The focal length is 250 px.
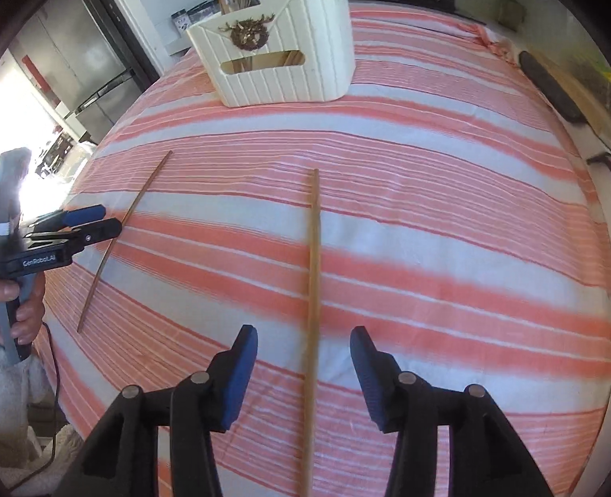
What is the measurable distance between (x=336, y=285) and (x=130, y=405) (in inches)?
4.92

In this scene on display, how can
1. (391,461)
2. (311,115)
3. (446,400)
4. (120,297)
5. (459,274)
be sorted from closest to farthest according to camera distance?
(446,400)
(391,461)
(459,274)
(120,297)
(311,115)

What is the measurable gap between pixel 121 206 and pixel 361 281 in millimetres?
274

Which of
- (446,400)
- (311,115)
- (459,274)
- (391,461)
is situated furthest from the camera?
(311,115)

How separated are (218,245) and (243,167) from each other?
3.05 inches

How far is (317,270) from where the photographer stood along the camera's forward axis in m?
0.153

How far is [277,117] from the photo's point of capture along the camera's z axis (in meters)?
0.227

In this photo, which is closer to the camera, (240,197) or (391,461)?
(391,461)

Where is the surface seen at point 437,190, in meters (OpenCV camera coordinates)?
(0.100, -0.045, 0.163)

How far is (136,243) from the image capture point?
19.5cm

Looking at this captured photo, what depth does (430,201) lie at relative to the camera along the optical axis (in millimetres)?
159

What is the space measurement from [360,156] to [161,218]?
18.6cm

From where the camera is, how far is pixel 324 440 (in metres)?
0.107

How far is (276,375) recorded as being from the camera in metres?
0.128

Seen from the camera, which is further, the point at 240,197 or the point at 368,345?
the point at 240,197

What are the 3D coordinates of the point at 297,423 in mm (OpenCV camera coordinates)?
(-4, 99, 113)

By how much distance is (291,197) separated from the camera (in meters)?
0.180

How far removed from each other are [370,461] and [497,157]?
0.262 metres

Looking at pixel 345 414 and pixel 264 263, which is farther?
pixel 264 263

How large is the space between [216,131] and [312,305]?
0.219 meters

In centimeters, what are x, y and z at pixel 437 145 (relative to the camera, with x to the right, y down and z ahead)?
(11.7, -9.3, 18.0)

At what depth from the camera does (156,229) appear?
196 mm

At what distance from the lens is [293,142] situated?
0.673ft
